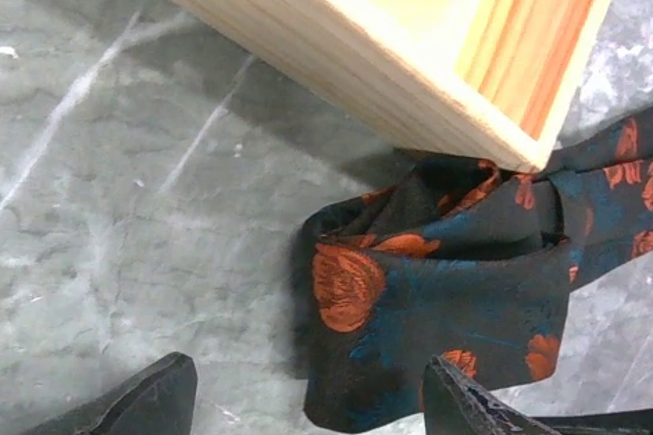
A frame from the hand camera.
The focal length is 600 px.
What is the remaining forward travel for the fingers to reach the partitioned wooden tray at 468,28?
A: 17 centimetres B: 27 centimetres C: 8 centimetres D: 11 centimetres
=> D
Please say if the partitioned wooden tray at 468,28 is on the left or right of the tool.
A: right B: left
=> A
